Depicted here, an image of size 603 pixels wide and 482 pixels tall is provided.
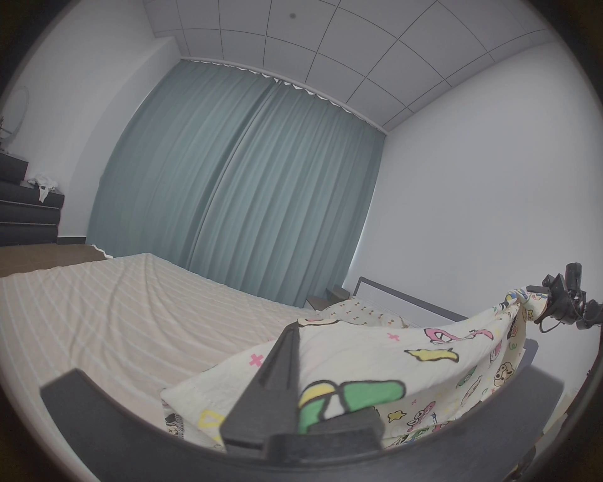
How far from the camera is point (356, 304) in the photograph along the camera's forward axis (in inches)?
51.41

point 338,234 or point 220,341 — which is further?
point 338,234

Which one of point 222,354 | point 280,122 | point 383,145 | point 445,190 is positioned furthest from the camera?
point 383,145

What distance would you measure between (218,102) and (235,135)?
1.845 ft

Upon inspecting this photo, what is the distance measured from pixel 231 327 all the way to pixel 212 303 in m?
0.24

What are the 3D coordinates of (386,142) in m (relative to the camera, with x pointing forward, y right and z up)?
(1.936, 1.226, 1.391)

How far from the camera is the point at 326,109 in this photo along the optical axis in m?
1.77

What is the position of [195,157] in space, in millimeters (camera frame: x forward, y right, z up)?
(1417, -1106, 881)

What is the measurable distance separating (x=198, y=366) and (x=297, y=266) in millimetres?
1363

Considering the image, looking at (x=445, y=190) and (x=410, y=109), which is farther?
(x=410, y=109)

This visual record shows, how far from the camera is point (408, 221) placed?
1237 mm

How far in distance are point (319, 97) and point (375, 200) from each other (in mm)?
1591

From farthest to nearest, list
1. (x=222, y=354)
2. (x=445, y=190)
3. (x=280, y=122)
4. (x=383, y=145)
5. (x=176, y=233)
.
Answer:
(x=383, y=145) > (x=280, y=122) > (x=176, y=233) > (x=445, y=190) > (x=222, y=354)

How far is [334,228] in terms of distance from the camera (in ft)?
6.05

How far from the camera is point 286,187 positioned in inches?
65.54

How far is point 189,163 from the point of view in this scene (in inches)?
55.39

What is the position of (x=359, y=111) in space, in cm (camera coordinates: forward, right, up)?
(179.9, 81.9, 177.9)

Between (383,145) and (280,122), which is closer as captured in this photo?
(280,122)

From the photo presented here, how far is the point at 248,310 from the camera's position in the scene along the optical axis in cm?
102.0

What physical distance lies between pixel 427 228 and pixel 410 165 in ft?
2.61

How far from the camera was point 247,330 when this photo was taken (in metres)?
0.78

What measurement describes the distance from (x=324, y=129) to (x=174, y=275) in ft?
7.18

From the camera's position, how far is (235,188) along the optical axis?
5.035 ft
